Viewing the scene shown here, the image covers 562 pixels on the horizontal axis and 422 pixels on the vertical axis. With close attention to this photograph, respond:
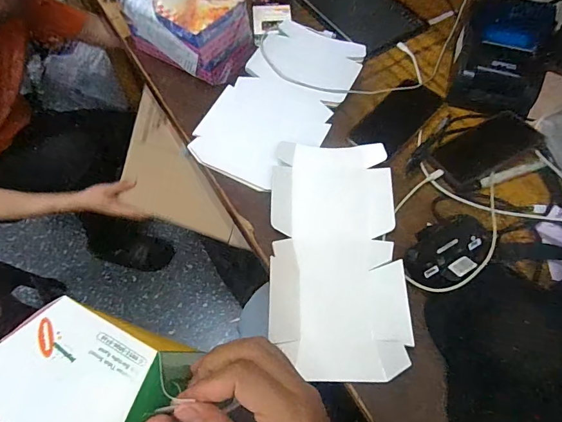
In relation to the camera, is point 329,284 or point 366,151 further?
point 366,151

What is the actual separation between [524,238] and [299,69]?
430 millimetres

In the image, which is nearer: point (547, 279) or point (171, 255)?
point (547, 279)

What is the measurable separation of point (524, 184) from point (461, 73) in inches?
7.77

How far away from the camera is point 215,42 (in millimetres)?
610

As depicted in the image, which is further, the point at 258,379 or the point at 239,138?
the point at 239,138

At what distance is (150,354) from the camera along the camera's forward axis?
0.868 ft

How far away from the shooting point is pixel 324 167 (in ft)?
1.88

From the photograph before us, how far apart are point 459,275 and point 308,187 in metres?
0.23

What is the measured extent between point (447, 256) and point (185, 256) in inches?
39.76

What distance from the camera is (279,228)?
1.748 ft

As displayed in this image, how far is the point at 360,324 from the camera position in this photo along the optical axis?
478 millimetres

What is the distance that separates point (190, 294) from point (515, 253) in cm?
100.4

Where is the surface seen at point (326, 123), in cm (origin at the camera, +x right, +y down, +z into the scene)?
(7.2, -13.8, 61.1)

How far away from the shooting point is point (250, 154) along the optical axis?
60.3 cm

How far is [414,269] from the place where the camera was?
49.0 cm

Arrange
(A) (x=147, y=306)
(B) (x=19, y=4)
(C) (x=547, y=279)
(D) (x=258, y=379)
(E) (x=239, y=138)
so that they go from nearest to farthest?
(D) (x=258, y=379), (C) (x=547, y=279), (E) (x=239, y=138), (B) (x=19, y=4), (A) (x=147, y=306)

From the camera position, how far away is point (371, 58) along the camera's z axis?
2.274 ft

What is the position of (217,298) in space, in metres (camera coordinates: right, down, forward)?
(-0.209, 0.288, 1.279)

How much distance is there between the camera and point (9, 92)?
98.8 cm

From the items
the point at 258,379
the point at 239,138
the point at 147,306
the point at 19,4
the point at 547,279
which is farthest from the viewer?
the point at 147,306

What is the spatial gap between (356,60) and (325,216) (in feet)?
0.98

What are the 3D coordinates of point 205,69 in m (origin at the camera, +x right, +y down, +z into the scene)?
(-0.122, -0.229, 0.630)
